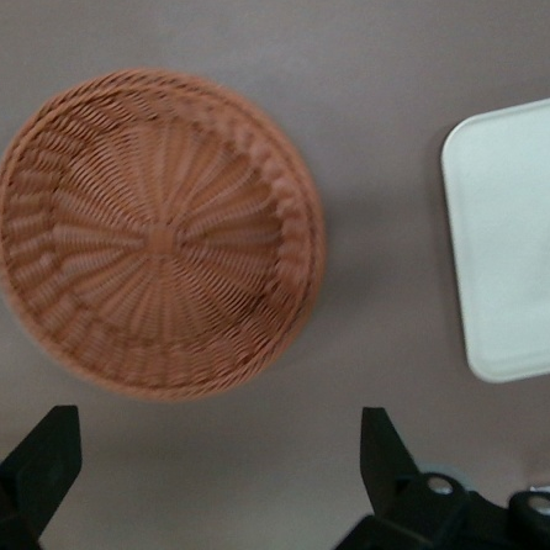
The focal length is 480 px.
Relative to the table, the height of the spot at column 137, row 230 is 16 mm.
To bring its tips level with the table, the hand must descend 309 mm.
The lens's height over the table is 453 mm.
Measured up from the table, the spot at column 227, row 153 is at 15 mm.
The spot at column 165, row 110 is 26 mm above the table.
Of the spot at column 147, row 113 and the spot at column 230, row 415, the spot at column 230, row 415 is lower.
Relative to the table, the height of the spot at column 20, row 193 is 43 mm.
